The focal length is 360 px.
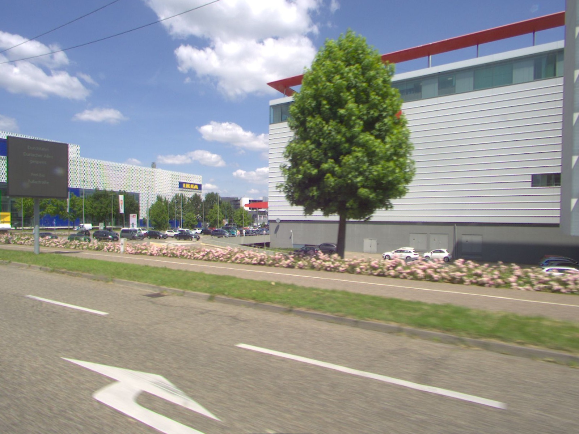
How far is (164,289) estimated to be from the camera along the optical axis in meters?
8.61

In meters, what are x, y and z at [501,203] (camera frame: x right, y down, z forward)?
(27.58, -1.72, 47.28)

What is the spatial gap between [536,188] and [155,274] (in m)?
49.6

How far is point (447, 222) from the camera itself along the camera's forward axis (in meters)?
50.7

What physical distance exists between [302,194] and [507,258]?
44579mm

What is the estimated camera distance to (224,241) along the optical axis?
55.3 meters

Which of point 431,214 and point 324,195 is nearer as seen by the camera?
point 324,195

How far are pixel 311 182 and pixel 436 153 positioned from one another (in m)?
44.3

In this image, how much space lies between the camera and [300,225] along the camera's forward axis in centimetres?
6295

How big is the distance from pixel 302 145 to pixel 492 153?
4472 centimetres

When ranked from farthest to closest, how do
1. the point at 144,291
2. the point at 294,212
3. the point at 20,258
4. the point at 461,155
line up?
the point at 294,212
the point at 461,155
the point at 20,258
the point at 144,291

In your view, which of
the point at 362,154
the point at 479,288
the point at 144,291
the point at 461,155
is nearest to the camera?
the point at 144,291

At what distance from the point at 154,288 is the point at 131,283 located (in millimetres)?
1026

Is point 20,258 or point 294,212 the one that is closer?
point 20,258

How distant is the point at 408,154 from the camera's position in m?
12.2

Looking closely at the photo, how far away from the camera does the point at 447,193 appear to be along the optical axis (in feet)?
166

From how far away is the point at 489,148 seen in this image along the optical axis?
48071 mm

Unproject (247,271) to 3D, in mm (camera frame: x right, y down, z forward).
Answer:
(-1386, 1711, 11604)

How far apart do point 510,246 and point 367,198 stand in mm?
44296

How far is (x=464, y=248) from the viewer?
49.7 metres

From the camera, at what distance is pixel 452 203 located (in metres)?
50.3

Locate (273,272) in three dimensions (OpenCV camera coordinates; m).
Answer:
(-0.52, 1.73, 11.54)

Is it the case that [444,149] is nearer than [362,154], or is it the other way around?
[362,154]
